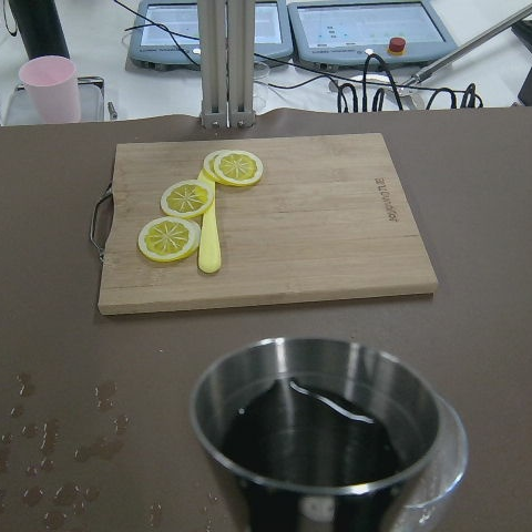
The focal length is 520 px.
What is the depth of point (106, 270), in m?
0.505
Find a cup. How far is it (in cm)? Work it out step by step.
Pixel: (49, 77)
Edge pixels: (29, 93), (77, 86)
Size in the image = sqrt((77 - 29)^2 + (93 - 86)^2) = 49 px
Real size ≈ 6.5 cm
Distance = focal length * real size / size in the image = 520 * 6.5 / 49 = 69.0 cm
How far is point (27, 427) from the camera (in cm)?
42.6
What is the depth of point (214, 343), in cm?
47.8
